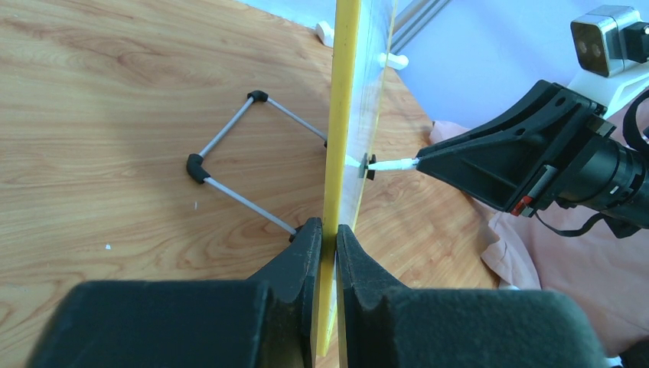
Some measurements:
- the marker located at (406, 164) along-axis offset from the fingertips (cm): 11.9
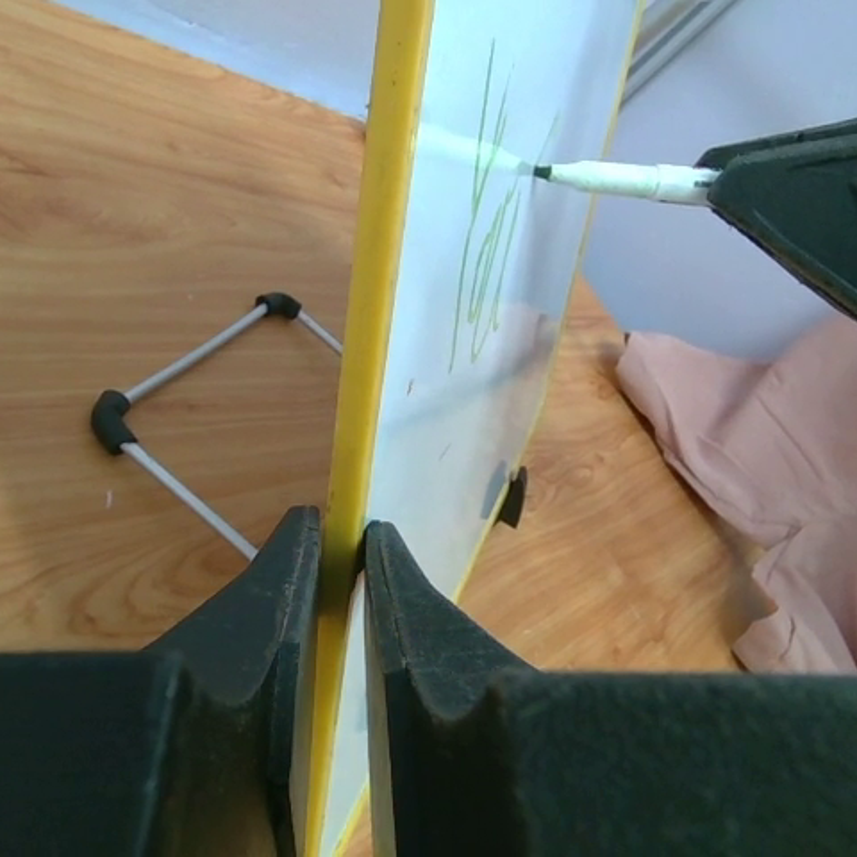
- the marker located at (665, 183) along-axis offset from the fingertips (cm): 10.6
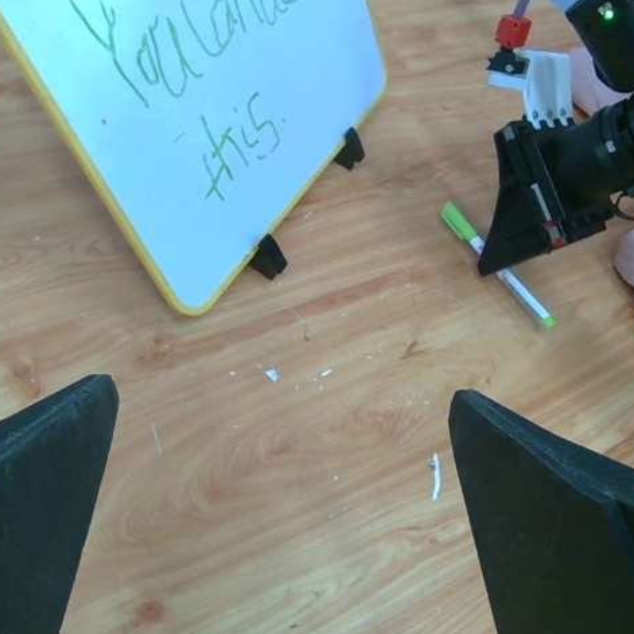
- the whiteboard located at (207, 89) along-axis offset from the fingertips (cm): 28.4
